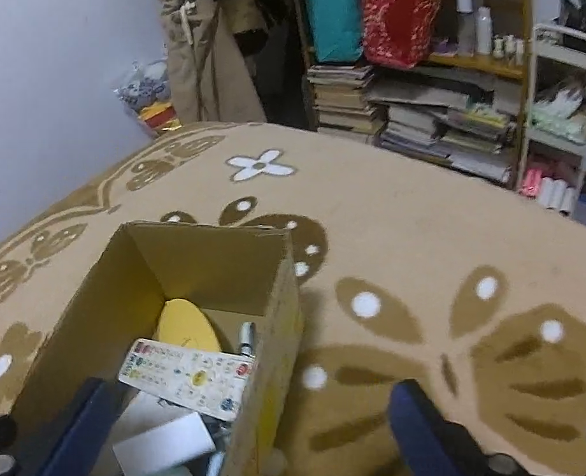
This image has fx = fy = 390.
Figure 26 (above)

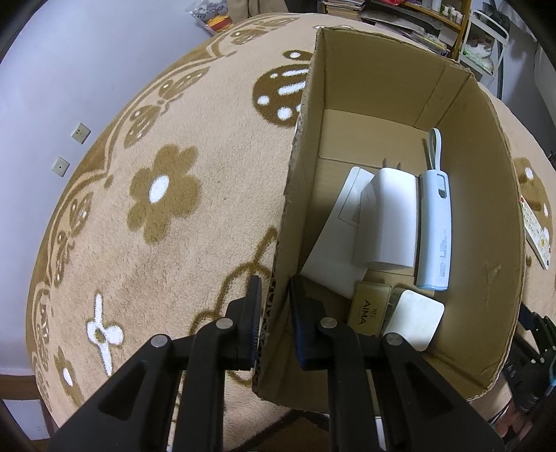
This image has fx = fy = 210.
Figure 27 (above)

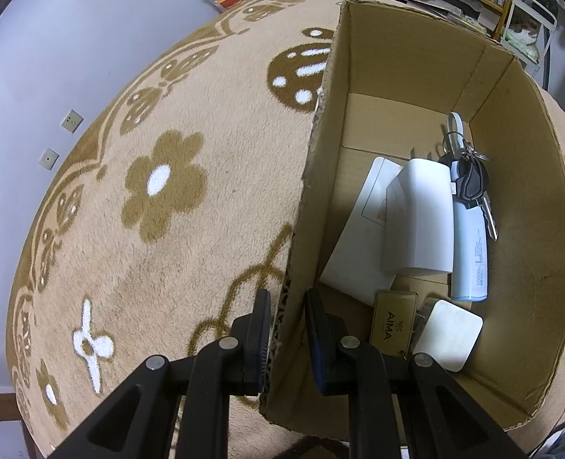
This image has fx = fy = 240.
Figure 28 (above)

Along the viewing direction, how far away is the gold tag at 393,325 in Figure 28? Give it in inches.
5.6
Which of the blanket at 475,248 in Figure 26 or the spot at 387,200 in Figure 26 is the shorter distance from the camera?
blanket at 475,248 in Figure 26
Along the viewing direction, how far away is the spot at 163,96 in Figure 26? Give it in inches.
50.6
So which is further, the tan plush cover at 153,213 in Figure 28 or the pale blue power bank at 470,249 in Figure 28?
tan plush cover
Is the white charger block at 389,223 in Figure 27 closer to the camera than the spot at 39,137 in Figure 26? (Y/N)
Y
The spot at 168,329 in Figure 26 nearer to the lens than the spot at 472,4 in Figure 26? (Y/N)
Y
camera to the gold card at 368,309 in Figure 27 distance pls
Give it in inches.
5.9
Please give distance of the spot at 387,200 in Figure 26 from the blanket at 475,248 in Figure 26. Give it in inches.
4.8
